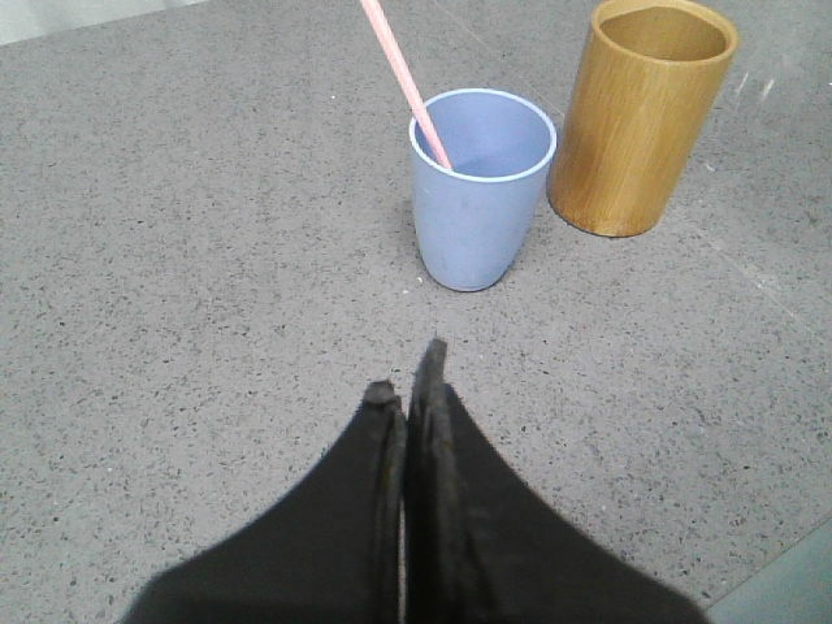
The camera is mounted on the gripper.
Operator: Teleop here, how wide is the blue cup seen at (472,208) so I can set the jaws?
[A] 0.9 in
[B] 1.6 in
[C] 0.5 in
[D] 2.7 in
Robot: D
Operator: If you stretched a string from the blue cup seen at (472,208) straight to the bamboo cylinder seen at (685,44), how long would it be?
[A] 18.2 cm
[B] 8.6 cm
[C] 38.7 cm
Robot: A
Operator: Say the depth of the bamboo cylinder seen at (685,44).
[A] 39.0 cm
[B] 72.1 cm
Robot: A
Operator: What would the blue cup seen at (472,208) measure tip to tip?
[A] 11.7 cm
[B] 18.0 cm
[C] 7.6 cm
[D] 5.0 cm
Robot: A
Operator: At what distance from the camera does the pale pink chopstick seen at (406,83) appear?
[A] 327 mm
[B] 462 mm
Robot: A
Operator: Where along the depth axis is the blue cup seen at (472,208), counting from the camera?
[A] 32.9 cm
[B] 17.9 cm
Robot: A
